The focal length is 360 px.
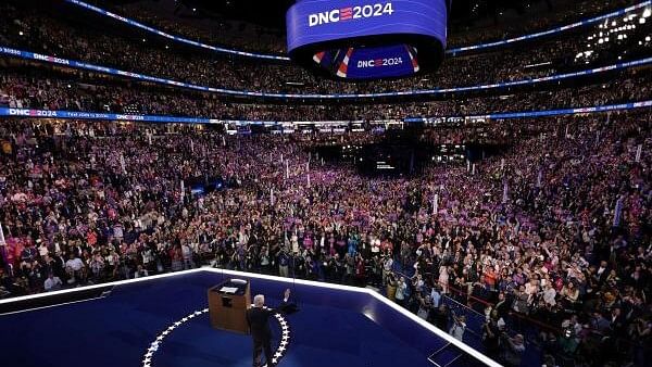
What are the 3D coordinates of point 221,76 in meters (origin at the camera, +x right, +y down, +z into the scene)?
(-10.85, -11.08, 37.62)

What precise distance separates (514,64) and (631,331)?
36.8 meters

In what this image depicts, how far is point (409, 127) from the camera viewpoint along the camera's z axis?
40.2 meters

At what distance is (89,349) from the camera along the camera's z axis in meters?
6.25

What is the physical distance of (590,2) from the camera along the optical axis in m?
32.6

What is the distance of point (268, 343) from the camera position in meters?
5.42

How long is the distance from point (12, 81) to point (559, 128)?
3618 cm

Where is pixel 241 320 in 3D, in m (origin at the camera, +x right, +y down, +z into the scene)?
(-1.55, 2.52, 6.67)

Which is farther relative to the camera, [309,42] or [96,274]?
[96,274]

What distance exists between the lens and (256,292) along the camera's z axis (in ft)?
28.2

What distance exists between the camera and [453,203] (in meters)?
16.4

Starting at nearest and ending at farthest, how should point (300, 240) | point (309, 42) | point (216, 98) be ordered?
1. point (309, 42)
2. point (300, 240)
3. point (216, 98)

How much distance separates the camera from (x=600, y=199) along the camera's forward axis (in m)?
12.9

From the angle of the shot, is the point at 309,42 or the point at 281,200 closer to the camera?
the point at 309,42

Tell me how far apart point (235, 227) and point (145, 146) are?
40.6 feet

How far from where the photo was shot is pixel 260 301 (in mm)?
5293

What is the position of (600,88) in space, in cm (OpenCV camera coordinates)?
(2345, -813, 3108)

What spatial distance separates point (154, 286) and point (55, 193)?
7.80 meters

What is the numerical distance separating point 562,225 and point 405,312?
8304 mm

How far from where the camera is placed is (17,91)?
1838cm

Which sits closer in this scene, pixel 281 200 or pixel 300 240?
pixel 300 240

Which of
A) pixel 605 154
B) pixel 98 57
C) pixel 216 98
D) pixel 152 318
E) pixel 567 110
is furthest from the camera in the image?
pixel 216 98

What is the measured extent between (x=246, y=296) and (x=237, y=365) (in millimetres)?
1147
